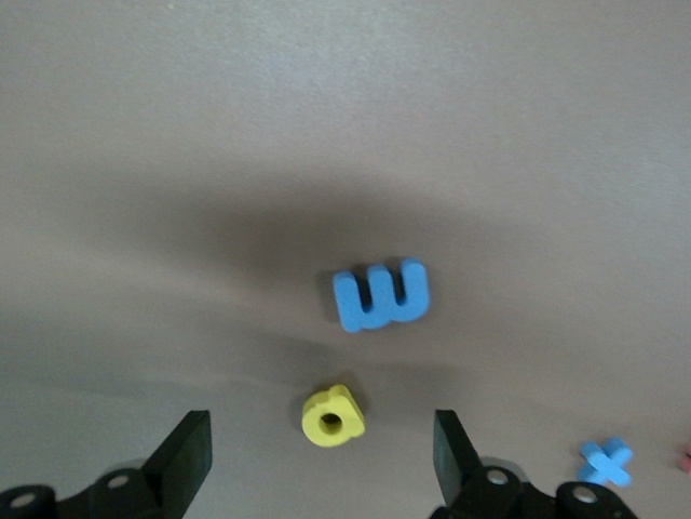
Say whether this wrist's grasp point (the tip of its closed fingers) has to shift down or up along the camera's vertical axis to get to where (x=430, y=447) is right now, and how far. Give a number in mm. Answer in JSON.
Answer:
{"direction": "down", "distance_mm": 26}

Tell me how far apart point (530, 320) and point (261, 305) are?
0.12 meters

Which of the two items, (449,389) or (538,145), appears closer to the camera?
(538,145)

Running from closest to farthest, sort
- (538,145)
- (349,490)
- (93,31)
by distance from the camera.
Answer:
1. (93,31)
2. (538,145)
3. (349,490)

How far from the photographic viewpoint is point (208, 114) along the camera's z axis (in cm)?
14.5

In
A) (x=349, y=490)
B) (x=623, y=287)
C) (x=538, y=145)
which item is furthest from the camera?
(x=349, y=490)

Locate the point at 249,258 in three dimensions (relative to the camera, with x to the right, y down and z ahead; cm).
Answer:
(-3.8, -0.2, 16.3)

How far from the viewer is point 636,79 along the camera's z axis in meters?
0.15

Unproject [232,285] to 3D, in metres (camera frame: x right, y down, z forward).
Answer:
(-0.046, 0.009, 0.166)

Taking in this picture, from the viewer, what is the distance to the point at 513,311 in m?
0.18

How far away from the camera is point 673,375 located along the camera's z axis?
0.20 m

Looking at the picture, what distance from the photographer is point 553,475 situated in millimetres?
214

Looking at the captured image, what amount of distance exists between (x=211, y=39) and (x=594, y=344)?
20.0 centimetres

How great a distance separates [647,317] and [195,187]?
20.1 cm

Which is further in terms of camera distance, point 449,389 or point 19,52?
point 449,389

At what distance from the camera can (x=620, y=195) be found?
16.8cm

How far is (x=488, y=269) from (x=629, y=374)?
94 millimetres

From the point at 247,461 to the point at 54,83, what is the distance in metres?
0.17

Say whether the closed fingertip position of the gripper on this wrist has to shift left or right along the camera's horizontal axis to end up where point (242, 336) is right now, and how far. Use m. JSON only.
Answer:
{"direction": "left", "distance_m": 0.034}

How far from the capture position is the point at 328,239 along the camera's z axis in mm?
163

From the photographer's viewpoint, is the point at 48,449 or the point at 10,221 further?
the point at 48,449

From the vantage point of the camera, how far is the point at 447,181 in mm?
160

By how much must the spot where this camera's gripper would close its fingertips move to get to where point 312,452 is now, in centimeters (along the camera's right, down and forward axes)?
(-0.7, 2.6, 3.1)

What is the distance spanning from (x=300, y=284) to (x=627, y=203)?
137mm

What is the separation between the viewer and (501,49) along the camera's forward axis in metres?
0.15

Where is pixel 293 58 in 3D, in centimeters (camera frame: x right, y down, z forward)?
(-1.9, -7.0, 14.2)

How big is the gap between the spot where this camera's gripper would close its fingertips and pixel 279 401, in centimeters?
2.9
